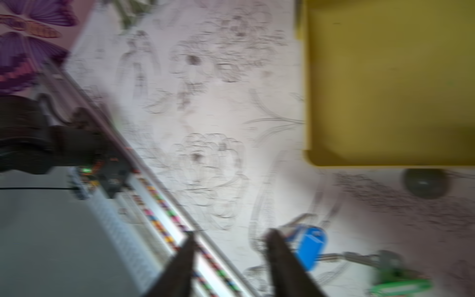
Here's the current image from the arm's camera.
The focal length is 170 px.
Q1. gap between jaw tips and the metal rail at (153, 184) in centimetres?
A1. It's 22.9cm.

